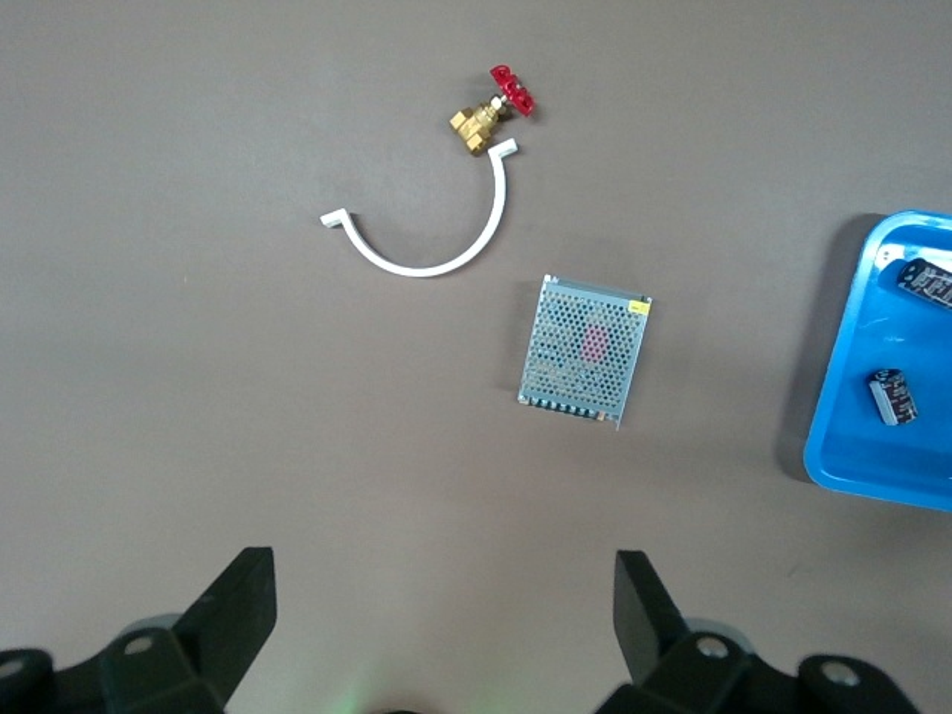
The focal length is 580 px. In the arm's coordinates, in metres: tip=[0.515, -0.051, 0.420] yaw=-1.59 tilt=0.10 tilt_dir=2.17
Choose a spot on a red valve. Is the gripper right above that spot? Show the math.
Red valve: pixel (516, 95)
Going straight down, the gripper lands at: (506, 362)
Error right in the picture: about 0.014 m
Error up in the picture: about 0.241 m
Picture right, in the arm's axes = (cos(yaw), sin(yaw)) = (cos(-1.59), sin(-1.59)) = (-0.019, -1.000)
Picture up, in the arm's axes = (-sin(yaw), cos(yaw)) = (1.000, -0.019)
Move = error right * picture right + error up * picture up = 0.014 * (-0.019, -1.000) + 0.241 * (1.000, -0.019) = (0.241, -0.019) m
Goal = tip + move = (0.515, -0.051) + (0.241, -0.019) = (0.756, -0.070) m
Distance to move = sqrt(0.241^2 + (-0.019)^2) = 0.242 m
Lined up (within 0.02 m)? 0.242 >= 0.02, so no
